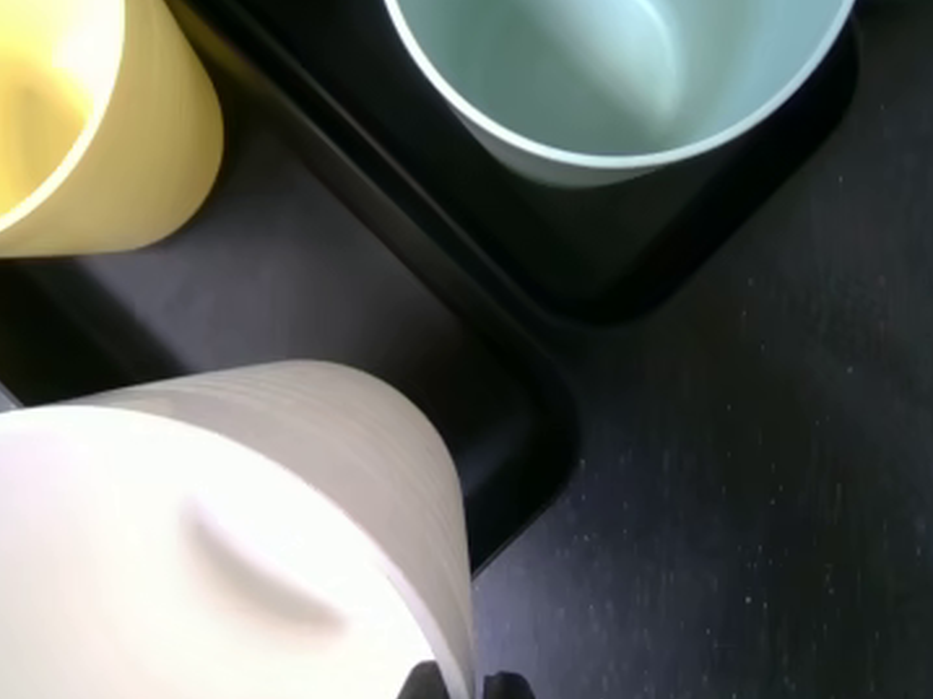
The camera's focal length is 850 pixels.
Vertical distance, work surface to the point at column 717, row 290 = 0.0 inches
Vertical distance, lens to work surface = 8.6 inches
